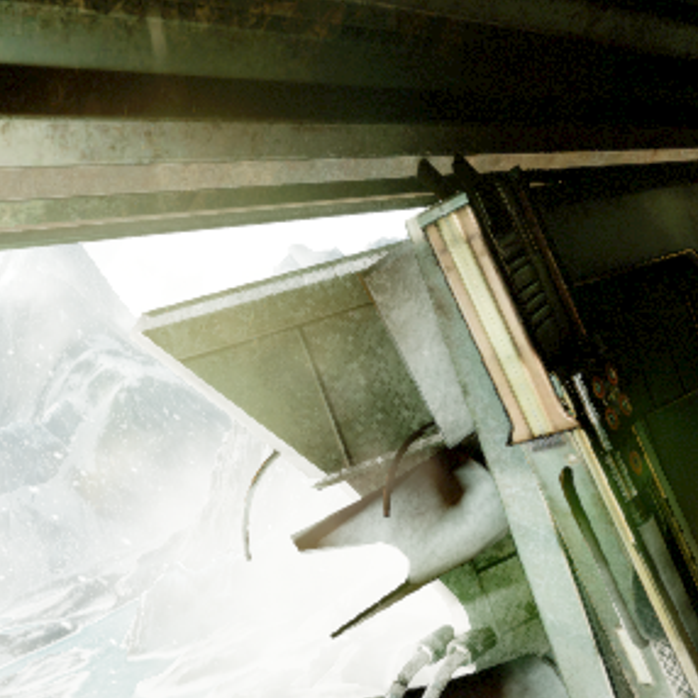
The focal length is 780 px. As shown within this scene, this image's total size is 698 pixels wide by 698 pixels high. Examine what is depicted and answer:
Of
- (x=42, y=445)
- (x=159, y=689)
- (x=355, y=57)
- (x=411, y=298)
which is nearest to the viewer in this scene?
(x=355, y=57)

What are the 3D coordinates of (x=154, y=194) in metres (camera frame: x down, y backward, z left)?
(-0.28, -1.46, 0.36)

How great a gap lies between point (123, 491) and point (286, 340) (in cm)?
4565

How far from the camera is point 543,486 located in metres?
2.11

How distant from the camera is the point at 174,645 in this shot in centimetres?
1503

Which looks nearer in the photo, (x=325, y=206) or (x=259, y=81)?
(x=259, y=81)

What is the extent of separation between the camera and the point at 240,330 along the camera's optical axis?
2525mm

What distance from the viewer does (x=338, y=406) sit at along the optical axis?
8.63 feet

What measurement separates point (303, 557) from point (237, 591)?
1.63 meters

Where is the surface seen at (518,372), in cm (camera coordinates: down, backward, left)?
(7, -205, -40)

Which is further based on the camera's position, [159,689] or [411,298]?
[159,689]

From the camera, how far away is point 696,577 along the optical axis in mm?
2228

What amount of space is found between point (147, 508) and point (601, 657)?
148 ft

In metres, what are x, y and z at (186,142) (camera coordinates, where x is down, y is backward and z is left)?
(-0.37, -1.47, 0.31)

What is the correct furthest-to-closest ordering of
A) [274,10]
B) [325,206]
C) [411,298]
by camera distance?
[411,298], [325,206], [274,10]

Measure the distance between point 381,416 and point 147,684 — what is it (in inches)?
483

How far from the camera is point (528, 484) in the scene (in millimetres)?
2283

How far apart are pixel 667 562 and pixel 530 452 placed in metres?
0.46

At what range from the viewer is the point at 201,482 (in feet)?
152

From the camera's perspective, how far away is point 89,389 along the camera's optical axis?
182 feet

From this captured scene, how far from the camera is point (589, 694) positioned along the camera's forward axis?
2256mm

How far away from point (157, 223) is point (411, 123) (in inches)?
28.6

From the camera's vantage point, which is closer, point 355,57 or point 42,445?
point 355,57
